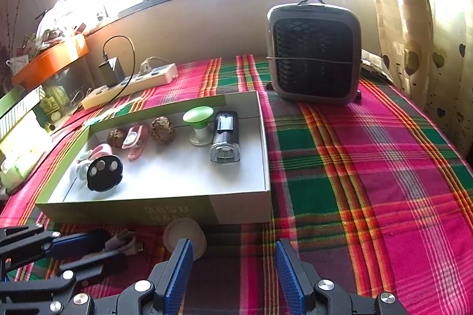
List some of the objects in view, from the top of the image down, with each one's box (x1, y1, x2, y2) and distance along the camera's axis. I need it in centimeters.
gray portable heater: [267, 2, 361, 105], 19.7 cm
black power adapter: [98, 53, 125, 88], 39.2 cm
white cable connector: [139, 56, 170, 76], 40.8 cm
white power strip: [82, 64, 178, 109], 38.3 cm
shallow cardboard box: [36, 92, 271, 225], 19.8 cm
black round object: [87, 155, 123, 192], 19.8 cm
white round lid: [163, 217, 207, 260], 14.1 cm

